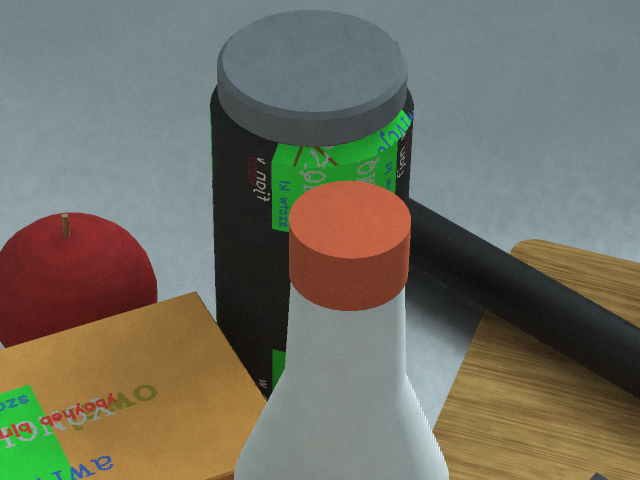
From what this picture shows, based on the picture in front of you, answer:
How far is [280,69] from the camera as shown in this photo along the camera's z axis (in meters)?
0.638

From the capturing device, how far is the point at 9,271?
2.299 ft

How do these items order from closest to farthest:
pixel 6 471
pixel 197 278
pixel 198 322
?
pixel 6 471 → pixel 198 322 → pixel 197 278

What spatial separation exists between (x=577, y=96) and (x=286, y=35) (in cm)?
27.2

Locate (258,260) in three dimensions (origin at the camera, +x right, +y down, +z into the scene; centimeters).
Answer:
(-2.2, 0.7, 66.2)

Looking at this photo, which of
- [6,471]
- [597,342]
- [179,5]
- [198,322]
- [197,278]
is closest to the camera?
[6,471]

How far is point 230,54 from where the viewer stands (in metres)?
0.644

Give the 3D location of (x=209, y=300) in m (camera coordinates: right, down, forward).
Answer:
(-0.047, 0.026, 0.770)

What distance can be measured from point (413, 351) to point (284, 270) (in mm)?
108

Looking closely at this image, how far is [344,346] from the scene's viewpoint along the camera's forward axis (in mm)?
451

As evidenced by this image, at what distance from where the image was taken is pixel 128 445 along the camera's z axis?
0.623 meters

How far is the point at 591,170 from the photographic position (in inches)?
33.18

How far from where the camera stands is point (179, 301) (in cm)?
68.0

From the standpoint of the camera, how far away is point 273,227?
0.648 metres

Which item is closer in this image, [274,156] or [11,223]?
[274,156]

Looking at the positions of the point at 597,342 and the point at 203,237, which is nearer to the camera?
the point at 597,342

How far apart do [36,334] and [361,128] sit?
16.0cm

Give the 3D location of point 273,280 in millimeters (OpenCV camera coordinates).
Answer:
(-17, 15, 665)

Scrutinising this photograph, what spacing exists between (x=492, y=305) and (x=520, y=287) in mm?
16

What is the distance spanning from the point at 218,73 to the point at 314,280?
0.212 metres

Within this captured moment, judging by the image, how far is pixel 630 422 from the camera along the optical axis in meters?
0.714

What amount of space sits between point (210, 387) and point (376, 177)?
95 millimetres

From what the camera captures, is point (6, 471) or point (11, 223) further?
point (11, 223)
